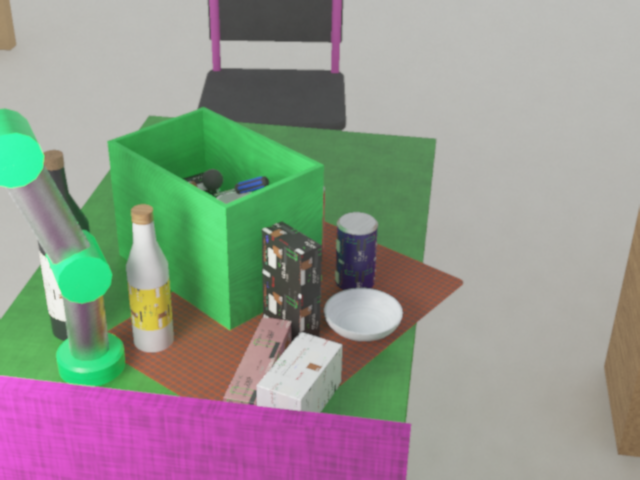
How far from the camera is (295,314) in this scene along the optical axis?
1442mm

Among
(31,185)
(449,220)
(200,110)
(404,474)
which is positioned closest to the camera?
(404,474)

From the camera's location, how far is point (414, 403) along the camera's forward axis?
2.43 meters

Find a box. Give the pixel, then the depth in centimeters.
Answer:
[303, 376], 129.7 centimeters

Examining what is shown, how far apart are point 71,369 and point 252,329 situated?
0.29 meters

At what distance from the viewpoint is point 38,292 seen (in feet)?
5.18

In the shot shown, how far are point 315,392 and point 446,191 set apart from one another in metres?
2.15

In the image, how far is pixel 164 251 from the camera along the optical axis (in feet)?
5.12

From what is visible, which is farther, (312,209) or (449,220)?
(449,220)

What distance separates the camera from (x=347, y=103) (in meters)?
4.01

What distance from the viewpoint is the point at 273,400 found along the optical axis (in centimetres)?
128.0

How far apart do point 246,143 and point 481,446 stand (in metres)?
1.08

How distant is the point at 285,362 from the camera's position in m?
1.32

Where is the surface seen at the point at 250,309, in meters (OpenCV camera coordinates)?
(-0.110, 0.110, 1.515)

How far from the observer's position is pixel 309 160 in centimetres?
151.7

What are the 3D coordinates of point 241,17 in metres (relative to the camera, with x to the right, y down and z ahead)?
(-0.245, -0.694, 2.993)

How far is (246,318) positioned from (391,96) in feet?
8.85

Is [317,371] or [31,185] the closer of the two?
[31,185]
